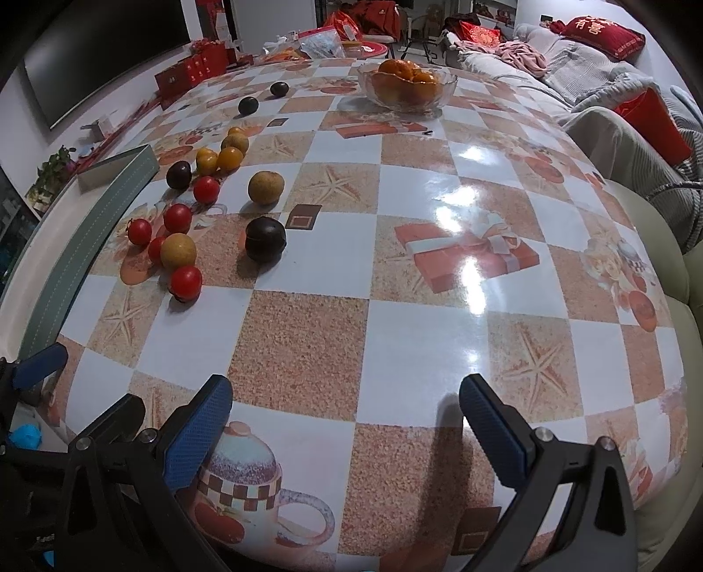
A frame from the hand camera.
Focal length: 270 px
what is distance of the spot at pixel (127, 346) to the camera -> 13.1 centimetres.
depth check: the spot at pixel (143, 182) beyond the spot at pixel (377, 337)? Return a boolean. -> True
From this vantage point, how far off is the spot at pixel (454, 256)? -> 15.4 centimetres.
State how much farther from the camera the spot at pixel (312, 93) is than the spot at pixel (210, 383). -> 20.7 centimetres.
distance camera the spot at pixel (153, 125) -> 33.5 centimetres.
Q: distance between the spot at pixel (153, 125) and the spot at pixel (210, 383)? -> 54.0 centimetres.
